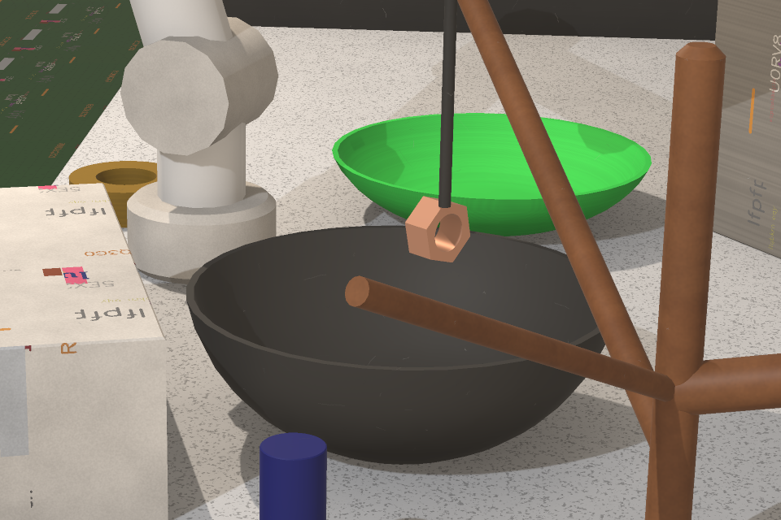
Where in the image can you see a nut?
(447,234)

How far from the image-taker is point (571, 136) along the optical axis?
1158 mm

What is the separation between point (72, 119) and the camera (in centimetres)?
391.7

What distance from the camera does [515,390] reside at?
0.753 metres

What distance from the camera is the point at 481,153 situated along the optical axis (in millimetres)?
1167

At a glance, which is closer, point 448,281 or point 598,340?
point 598,340

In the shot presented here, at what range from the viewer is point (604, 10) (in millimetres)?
1529

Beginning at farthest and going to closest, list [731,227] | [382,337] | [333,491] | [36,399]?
[731,227], [382,337], [333,491], [36,399]

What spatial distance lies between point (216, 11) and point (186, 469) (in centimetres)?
27.0

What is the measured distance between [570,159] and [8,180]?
249.2 cm

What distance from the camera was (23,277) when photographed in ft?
2.561

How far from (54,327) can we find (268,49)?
0.309 metres

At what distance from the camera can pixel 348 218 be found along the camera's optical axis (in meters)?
1.098

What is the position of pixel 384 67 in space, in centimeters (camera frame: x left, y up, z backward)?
(0.4, 13.3, -142.9)

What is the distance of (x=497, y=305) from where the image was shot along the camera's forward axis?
34.64 inches

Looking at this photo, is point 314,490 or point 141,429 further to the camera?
point 141,429

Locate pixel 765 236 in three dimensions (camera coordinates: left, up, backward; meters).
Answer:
(-0.190, 0.012, -1.054)

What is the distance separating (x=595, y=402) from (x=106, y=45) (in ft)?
12.350
